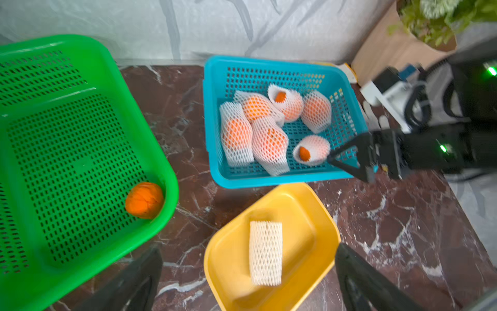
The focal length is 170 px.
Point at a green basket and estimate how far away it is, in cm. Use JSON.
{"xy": [80, 149], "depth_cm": 33.8}
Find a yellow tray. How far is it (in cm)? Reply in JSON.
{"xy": [290, 205], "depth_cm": 40.0}
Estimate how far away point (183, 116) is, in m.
0.418
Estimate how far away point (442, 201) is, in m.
0.517
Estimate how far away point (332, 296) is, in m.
0.361
